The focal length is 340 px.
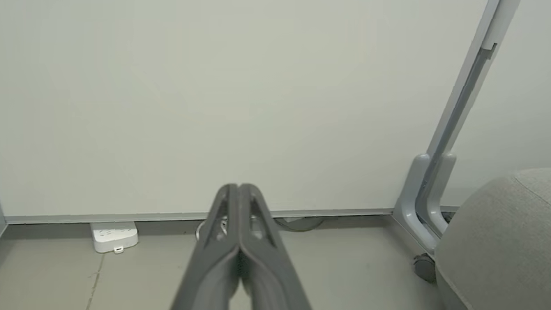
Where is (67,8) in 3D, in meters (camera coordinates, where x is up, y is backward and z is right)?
(0.231, -0.513, -0.325)

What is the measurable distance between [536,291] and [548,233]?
8.2 centimetres

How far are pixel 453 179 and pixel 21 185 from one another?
39.47 inches

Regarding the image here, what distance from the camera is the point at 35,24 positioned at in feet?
1.676

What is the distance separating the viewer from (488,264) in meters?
0.560

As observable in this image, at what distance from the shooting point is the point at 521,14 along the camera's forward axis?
728 mm

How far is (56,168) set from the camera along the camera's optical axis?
62.7cm

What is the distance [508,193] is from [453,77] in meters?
0.292

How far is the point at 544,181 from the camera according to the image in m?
0.559

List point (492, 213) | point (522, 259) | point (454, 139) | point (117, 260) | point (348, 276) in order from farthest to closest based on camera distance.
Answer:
1. point (454, 139)
2. point (348, 276)
3. point (117, 260)
4. point (492, 213)
5. point (522, 259)

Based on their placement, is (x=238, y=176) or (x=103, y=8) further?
(x=238, y=176)

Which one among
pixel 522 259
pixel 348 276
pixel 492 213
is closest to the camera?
pixel 522 259

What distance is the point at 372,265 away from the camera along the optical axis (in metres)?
0.822

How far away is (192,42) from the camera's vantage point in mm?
587

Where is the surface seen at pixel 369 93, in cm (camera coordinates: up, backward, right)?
(12.5, -72.4, 19.0)

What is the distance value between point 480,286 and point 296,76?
480 millimetres

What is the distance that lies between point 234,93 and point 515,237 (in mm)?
512

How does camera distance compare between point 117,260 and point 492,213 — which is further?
point 117,260

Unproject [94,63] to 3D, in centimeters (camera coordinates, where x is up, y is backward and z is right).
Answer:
(15.6, -56.0, -30.6)

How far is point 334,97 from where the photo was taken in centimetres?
70.6

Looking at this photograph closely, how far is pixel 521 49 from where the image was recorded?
2.524 feet

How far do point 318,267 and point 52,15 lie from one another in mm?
707

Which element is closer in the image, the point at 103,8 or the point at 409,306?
the point at 103,8
